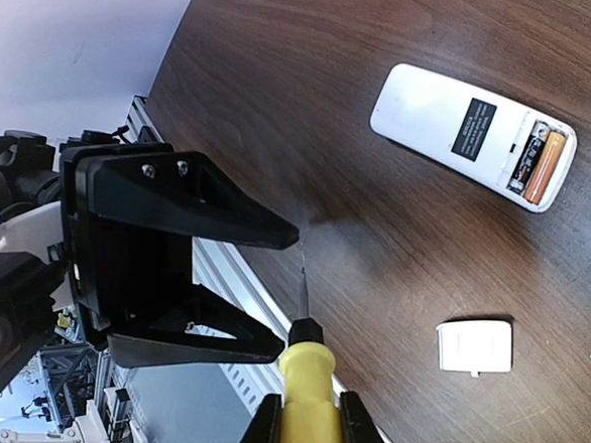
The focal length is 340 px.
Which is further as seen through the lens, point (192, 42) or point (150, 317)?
point (192, 42)

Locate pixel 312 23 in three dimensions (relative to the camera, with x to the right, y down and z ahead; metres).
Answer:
(0.015, -0.189, 0.290)

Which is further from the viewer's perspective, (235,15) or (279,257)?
(235,15)

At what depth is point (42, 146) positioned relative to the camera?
0.204 m

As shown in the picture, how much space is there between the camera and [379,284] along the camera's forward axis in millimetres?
238

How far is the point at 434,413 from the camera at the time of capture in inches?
7.91

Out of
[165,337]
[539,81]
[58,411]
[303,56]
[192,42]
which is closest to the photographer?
[165,337]

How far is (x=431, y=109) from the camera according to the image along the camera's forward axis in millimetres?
196

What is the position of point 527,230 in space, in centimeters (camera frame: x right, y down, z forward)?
(13.7, 0.5, 17.0)

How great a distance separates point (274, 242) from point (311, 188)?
0.553 ft

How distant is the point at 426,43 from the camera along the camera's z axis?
0.214m

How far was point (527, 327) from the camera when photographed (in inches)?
6.52

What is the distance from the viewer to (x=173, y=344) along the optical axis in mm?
132

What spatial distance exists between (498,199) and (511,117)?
2.01 inches

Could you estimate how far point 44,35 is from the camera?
1.328ft

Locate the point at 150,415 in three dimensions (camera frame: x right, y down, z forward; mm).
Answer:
(-270, 356, 523)

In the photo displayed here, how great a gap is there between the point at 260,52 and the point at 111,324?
30.8 cm

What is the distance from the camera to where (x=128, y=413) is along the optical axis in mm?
607

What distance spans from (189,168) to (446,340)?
185 mm

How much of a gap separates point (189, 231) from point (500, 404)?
0.211m

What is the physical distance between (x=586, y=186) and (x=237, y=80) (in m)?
0.349

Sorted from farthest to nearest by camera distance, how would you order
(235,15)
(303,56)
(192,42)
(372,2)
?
(192,42) > (235,15) > (303,56) > (372,2)

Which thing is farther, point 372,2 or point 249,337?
point 372,2
